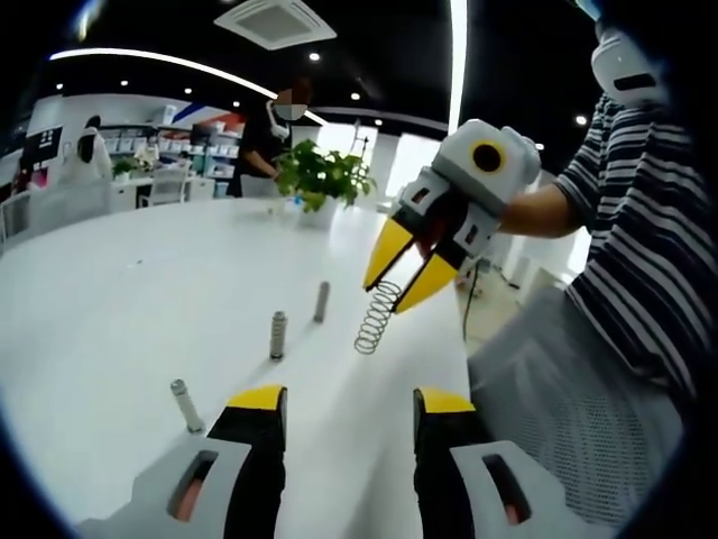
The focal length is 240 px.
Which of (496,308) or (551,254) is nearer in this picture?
(496,308)

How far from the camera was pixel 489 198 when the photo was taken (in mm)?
170

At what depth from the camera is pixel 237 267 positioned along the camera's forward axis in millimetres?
415

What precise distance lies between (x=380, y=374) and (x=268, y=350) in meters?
0.130

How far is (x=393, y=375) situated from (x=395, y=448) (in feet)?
0.321

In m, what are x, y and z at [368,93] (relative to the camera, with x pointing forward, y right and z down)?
(3.437, 0.252, -3.425)

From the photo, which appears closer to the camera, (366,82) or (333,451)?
(333,451)

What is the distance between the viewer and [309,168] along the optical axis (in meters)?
0.793

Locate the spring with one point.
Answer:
[378,317]

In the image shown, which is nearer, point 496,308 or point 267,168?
point 267,168

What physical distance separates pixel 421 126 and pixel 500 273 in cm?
350.0

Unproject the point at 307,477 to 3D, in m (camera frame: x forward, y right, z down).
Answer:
(0.127, -0.035, 0.147)

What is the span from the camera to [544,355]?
0.208 metres

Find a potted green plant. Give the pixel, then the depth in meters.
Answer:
(320, 174), 0.790 meters

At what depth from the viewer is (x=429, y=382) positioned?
10.06 inches

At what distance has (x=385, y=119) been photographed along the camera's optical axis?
4.283 m

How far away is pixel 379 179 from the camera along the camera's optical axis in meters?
4.602

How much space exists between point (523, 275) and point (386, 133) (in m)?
4.041

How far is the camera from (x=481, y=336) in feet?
6.740
